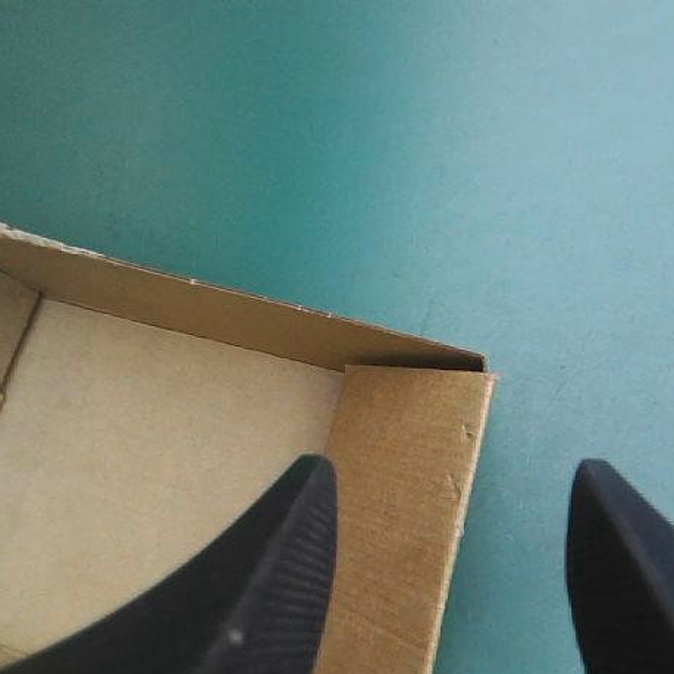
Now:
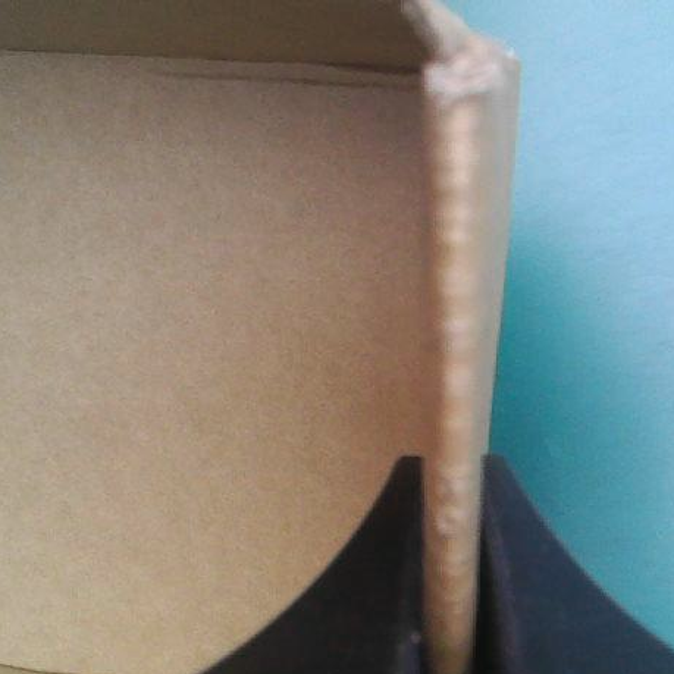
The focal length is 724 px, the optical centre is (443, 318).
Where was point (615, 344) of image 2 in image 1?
[632, 398]
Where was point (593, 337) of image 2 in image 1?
[617, 390]
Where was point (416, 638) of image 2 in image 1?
on the gripper
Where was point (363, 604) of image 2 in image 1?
on the gripper
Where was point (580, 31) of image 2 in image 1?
[624, 187]
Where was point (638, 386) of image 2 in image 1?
[645, 430]
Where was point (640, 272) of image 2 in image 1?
[653, 349]
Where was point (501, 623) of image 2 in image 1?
on the gripper
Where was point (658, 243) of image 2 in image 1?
[666, 331]
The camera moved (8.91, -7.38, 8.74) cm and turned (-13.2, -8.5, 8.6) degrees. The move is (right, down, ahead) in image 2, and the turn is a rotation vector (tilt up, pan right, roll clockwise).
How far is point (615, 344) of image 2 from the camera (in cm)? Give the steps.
Match in image 1: (632, 398)
Lens distortion: small
Without the rotation = (632, 398) rotated by (13.2, 8.5, -8.6) degrees = (752, 191)
Parallax in y = 191 - 344 = -153 px
Pixels from centre = 191 - 318 = -127 px
Depth = (focal length * move down - pixels from centre * move ahead) / parallax = (724 * (-7.38) - (-127) * 8.74) / (-153) = (-5343.12 - (-1109.98)) / (-153) = -4233.14 / (-153) = 27.7 cm
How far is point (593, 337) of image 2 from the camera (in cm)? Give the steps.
Match in image 1: (617, 390)
Lens distortion: small
Without the rotation = (617, 390) rotated by (13.2, 8.5, -8.6) degrees = (734, 185)
Parallax in y = 185 - 337 = -152 px
Pixels from centre = 185 - 318 = -133 px
Depth = (focal length * move down - pixels from centre * move ahead) / parallax = (724 * (-7.38) - (-133) * 8.74) / (-152) = (-5343.12 - (-1162.42)) / (-152) = -4180.7 / (-152) = 27.5 cm
